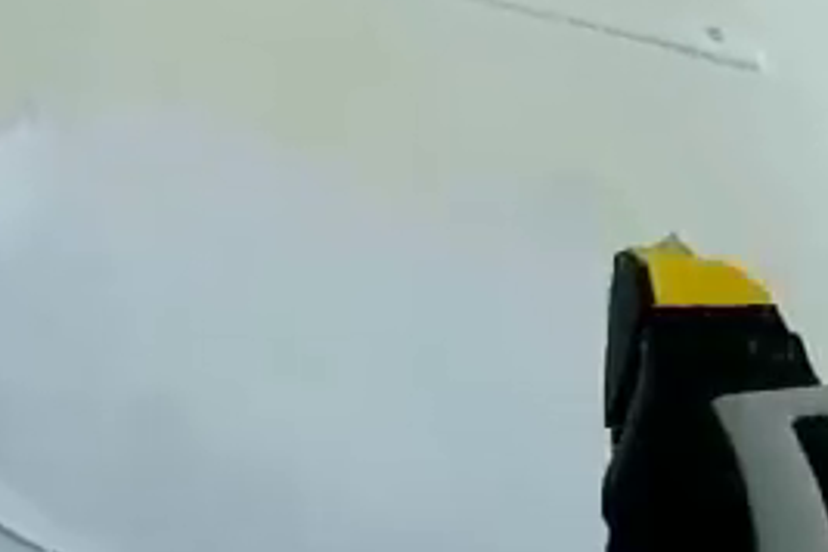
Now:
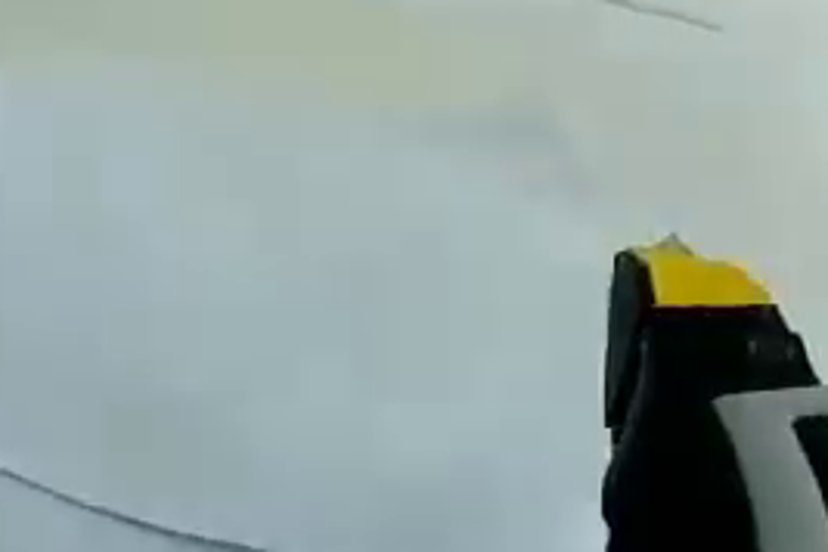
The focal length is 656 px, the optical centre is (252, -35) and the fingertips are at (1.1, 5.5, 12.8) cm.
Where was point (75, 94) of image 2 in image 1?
[113, 146]
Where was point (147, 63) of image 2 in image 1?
[187, 113]
